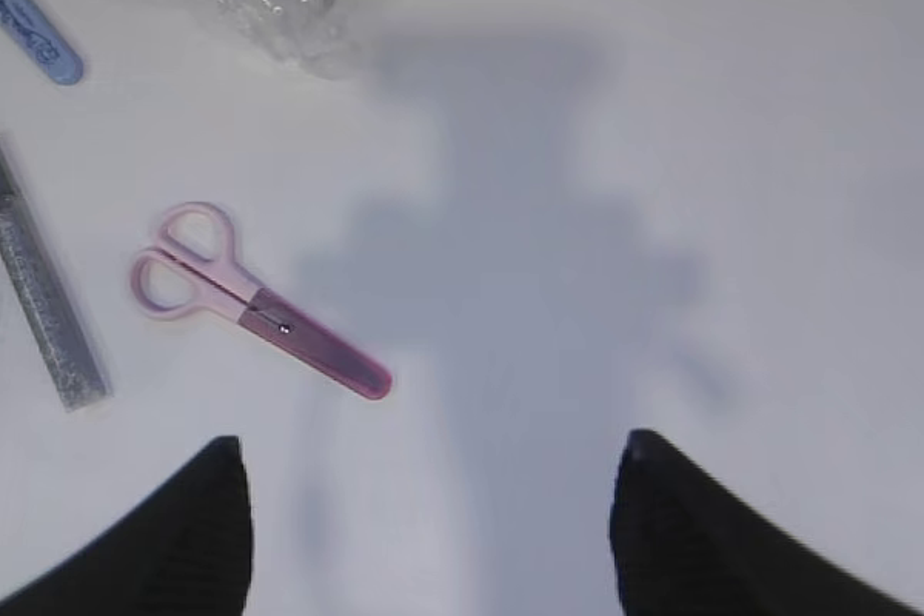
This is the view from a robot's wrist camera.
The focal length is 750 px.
Is it a move to the right to line the TCP up with the scissors @ <224, 290>?
1) Yes 2) No
2) No
What forward distance along the approach axis separates the fingertips from the scissors @ <224, 290>?
1) 0.296 m 2) 0.196 m
2) 0.196 m
